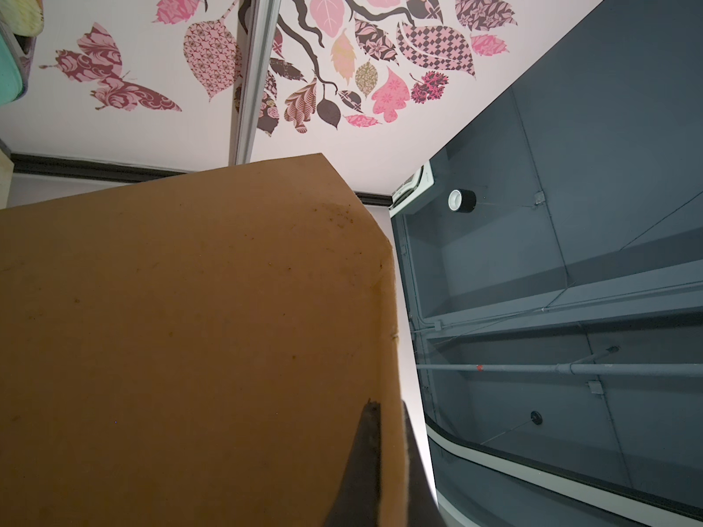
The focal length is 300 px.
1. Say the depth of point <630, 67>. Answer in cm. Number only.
188
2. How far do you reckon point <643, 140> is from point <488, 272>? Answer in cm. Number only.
160
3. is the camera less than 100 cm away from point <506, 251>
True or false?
false
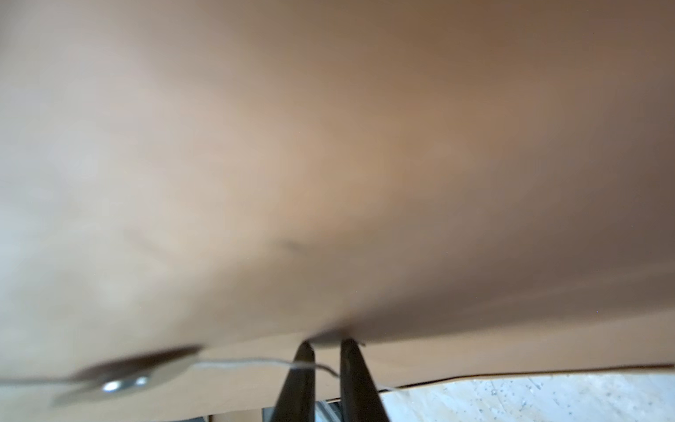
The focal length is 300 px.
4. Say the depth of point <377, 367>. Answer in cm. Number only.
14
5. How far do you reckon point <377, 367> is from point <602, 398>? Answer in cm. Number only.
19
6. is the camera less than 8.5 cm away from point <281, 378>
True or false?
false
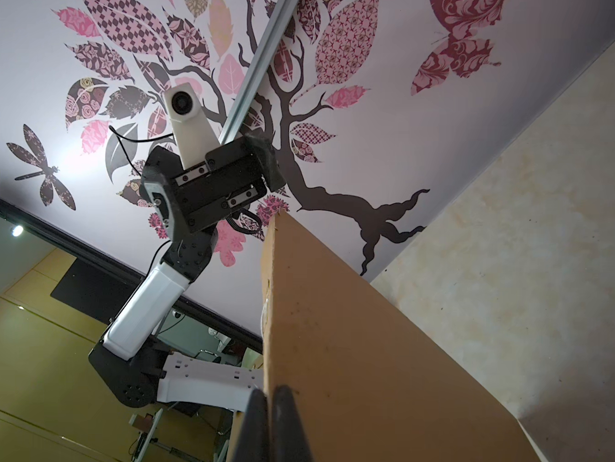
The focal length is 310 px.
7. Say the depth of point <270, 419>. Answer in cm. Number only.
8
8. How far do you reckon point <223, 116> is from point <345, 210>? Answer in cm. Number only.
34
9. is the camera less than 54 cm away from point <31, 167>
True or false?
false
